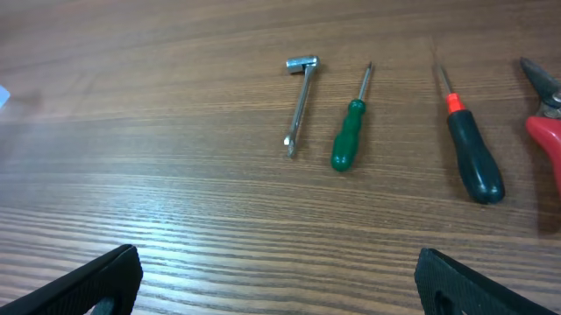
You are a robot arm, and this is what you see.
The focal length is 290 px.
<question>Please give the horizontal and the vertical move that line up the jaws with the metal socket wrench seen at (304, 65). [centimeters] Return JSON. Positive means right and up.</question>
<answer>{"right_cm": 2.7, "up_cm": 3.4}</answer>
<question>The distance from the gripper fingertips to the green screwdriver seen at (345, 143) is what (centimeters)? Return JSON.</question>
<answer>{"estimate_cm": 14.7}</answer>
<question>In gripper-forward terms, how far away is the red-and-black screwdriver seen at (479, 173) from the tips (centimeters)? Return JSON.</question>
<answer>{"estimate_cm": 9.3}</answer>
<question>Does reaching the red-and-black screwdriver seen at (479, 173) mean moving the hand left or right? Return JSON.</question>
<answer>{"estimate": "right"}</answer>
